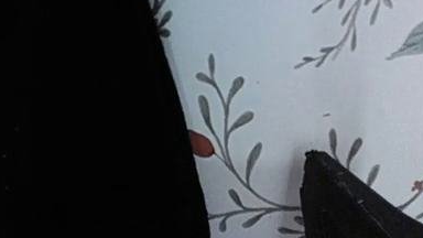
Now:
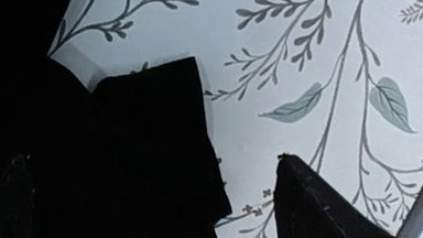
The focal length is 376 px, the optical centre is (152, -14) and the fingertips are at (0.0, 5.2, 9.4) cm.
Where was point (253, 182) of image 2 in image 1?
[413, 149]
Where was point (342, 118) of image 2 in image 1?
out of view
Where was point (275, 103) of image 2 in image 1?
[402, 32]
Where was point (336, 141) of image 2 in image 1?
out of view
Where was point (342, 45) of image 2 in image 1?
out of view
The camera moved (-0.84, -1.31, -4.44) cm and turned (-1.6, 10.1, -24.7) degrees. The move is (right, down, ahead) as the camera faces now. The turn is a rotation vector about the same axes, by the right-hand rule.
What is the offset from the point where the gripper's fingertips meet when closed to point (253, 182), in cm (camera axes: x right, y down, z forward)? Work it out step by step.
Same point in image 1: (413, 149)
Lens distortion: too large to triangulate
Depth by eye ≈ 14.2 cm
Right of the camera ≈ 4.4 cm
Down from the camera ≈ 8.4 cm
From the fingertips = (right, down, depth) - fingertips = (4.4, 8.4, 14.2) - (0.0, 5.2, 9.4) = (4.4, 3.2, 4.8) cm
If I closed now, would that point be between the fingertips? no
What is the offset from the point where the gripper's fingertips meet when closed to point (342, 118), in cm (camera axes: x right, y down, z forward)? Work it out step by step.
Same point in image 1: out of view, so can't triangulate
Depth by eye ≈ 13.9 cm
Right of the camera ≈ 8.1 cm
Down from the camera ≈ 5.6 cm
From the fingertips = (right, down, depth) - fingertips = (8.1, 5.6, 13.9) - (0.0, 5.2, 9.4) = (8.1, 0.4, 4.5) cm
If I closed now, would that point be between the fingertips? no
